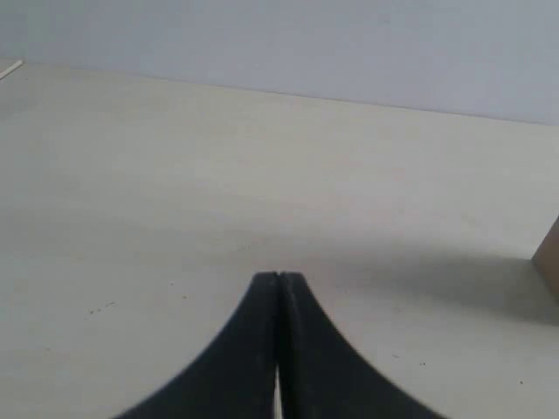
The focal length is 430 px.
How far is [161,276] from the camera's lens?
0.346m

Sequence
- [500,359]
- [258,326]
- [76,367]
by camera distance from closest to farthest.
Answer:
[258,326] < [76,367] < [500,359]

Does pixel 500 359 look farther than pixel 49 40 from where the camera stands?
No

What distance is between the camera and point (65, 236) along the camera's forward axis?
1.212 ft

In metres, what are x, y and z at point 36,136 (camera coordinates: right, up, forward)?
(-0.273, 0.060, 0.492)

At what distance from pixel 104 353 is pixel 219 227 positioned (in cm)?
14.8

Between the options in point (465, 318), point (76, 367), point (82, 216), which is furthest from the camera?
point (82, 216)

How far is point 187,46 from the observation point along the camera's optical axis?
0.632 meters

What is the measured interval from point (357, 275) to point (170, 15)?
450 millimetres

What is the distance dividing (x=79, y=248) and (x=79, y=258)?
0.013m

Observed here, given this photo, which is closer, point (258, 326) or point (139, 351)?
point (258, 326)

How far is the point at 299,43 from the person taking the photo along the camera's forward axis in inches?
24.59

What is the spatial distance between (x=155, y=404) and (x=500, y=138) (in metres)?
0.672

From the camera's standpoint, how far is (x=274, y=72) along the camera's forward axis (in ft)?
2.145

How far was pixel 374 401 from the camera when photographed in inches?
2.47

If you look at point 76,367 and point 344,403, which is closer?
point 344,403

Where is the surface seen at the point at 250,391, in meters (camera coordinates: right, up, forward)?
(-0.004, -0.030, 0.065)

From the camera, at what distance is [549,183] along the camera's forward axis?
542mm

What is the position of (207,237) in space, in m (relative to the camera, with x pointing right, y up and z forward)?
(-0.063, -0.043, 0.387)

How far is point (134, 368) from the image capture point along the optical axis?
282 mm

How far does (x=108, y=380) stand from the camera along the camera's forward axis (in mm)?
274

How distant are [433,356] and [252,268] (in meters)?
0.153

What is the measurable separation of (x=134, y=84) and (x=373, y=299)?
472 millimetres
